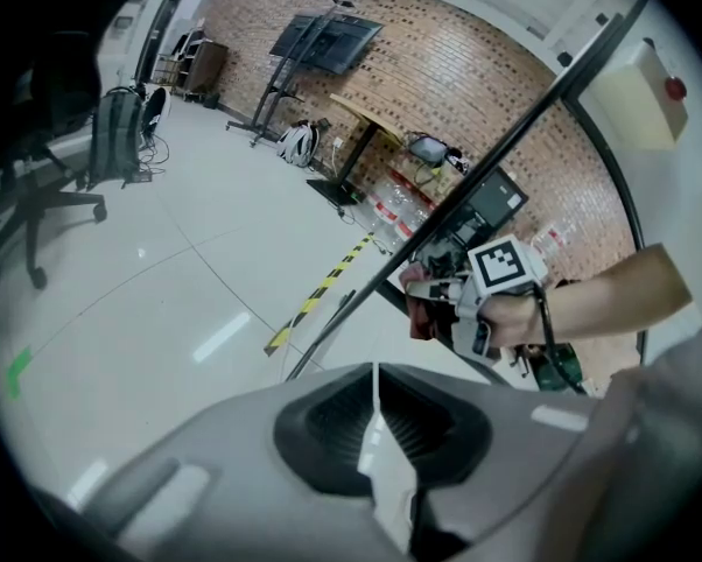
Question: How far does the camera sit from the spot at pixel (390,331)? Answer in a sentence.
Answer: The spot at pixel (390,331) has a depth from the camera of 0.76 meters.

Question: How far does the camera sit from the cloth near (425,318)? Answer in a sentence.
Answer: The cloth near (425,318) has a depth from the camera of 0.26 meters.

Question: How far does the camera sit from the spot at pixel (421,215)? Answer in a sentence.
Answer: The spot at pixel (421,215) has a depth from the camera of 1.14 meters.

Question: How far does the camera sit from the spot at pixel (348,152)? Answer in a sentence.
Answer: The spot at pixel (348,152) has a depth from the camera of 1.41 meters.

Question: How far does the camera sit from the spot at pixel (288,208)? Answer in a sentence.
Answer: The spot at pixel (288,208) has a depth from the camera of 0.95 meters.

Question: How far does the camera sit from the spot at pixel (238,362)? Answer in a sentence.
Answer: The spot at pixel (238,362) has a depth from the camera of 0.41 meters.

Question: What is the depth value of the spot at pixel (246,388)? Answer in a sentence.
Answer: The spot at pixel (246,388) has a depth from the camera of 0.38 meters.

